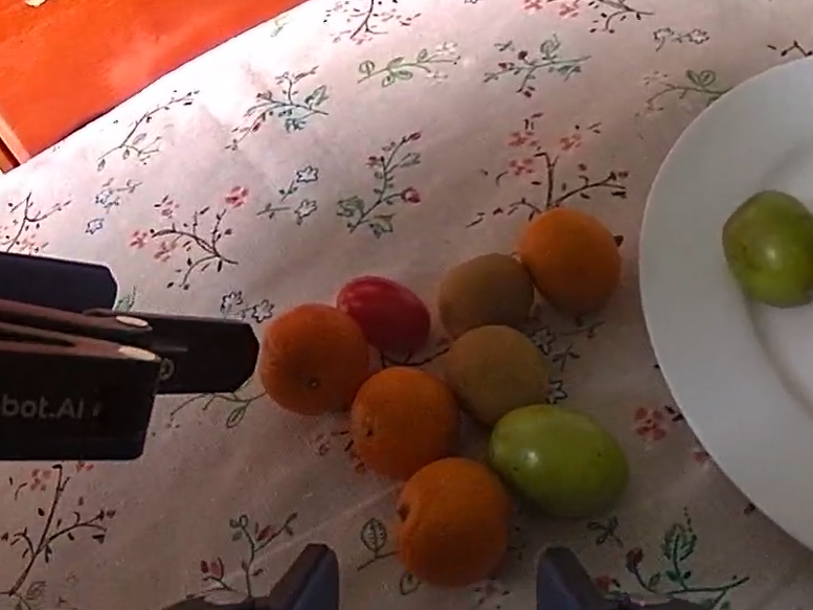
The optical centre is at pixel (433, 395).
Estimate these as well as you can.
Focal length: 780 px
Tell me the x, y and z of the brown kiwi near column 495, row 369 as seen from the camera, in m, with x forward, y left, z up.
(0.202, -0.016, 0.003)
